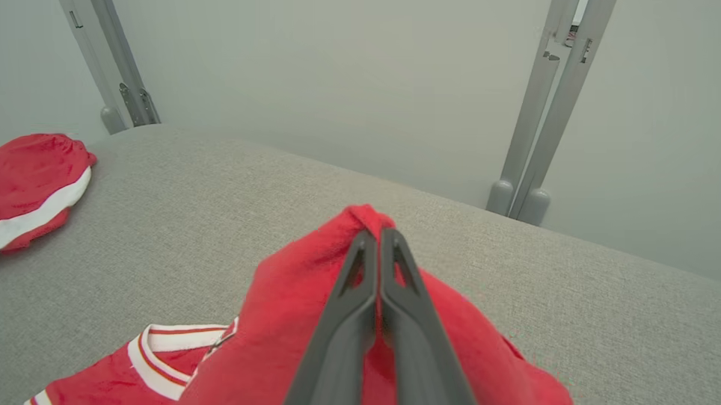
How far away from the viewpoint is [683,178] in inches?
21.48

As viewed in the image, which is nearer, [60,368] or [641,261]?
[60,368]

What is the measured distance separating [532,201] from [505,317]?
0.438 metres

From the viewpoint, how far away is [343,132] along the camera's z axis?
0.795 meters

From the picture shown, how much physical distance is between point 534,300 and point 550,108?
1.257ft

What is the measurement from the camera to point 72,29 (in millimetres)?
784

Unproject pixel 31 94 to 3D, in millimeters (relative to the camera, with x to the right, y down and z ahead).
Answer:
(-672, -222, 745)

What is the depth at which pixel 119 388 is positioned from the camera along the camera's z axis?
25.8 centimetres

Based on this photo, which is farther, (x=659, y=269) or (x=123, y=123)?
(x=123, y=123)

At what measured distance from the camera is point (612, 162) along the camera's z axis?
1.920ft

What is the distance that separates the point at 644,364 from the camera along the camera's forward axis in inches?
10.94

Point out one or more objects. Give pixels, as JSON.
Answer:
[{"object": "garment", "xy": [305, 332]}]

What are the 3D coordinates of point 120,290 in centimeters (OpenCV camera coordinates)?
(-21.5, 7.9, 32.9)

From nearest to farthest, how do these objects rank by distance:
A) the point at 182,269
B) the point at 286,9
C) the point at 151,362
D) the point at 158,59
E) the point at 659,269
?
the point at 151,362, the point at 182,269, the point at 659,269, the point at 286,9, the point at 158,59

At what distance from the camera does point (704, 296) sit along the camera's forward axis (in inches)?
13.45

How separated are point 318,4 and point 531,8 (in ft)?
1.155

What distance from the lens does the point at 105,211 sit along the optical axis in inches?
16.34

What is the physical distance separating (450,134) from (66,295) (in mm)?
599
